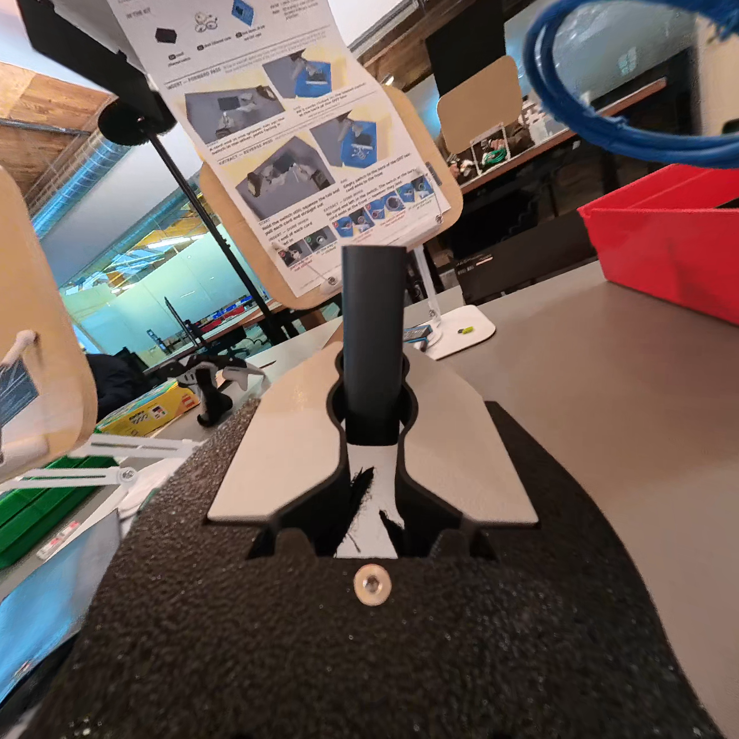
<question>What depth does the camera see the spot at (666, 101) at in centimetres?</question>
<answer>284.0 centimeters</answer>
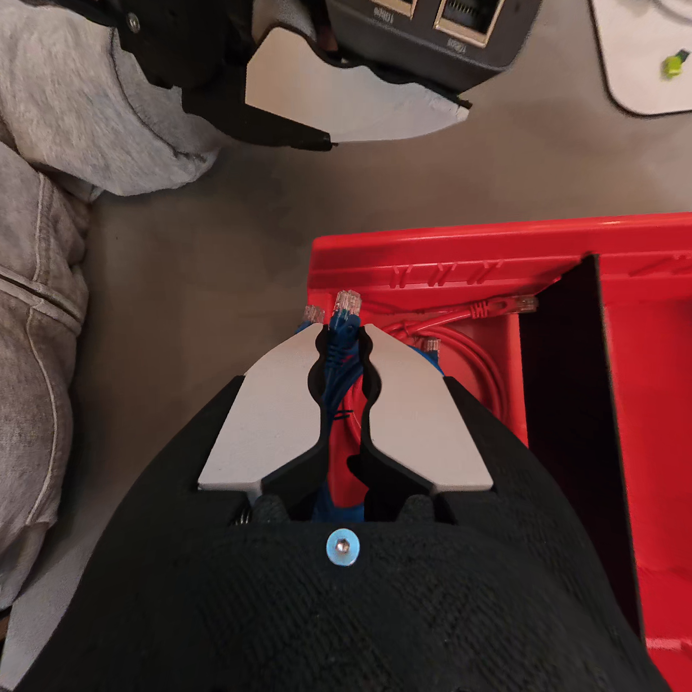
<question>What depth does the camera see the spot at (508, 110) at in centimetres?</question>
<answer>24.3 centimeters</answer>
